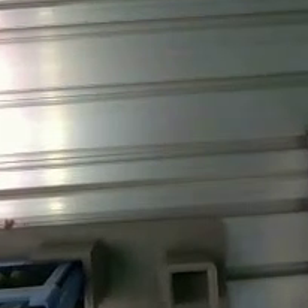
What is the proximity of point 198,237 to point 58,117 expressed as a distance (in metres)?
0.114

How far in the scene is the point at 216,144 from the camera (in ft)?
1.214

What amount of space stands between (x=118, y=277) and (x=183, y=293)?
0.043 metres

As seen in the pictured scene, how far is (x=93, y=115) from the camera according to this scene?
0.370m

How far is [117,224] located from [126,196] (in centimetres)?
1.8

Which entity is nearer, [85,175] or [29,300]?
[29,300]

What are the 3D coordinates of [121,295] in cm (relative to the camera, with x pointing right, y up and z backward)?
(-2.0, -8.6, -36.7)

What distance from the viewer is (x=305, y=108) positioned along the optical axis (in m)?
0.369

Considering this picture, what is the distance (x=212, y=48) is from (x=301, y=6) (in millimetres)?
62

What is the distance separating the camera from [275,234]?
0.371 m

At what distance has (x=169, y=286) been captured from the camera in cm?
32.7

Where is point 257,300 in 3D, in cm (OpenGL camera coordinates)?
(6.5, -9.1, -37.2)

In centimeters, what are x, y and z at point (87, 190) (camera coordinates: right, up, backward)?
(-4.1, -2.2, -37.1)

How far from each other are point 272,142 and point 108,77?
11.1 cm

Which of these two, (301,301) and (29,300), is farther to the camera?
(301,301)

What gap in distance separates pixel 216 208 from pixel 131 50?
11.2 cm

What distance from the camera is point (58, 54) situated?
0.369 meters

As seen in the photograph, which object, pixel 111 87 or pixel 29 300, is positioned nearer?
pixel 29 300

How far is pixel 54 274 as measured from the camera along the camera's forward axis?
0.300 metres

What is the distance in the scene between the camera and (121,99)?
14.54 inches

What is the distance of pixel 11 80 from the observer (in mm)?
369
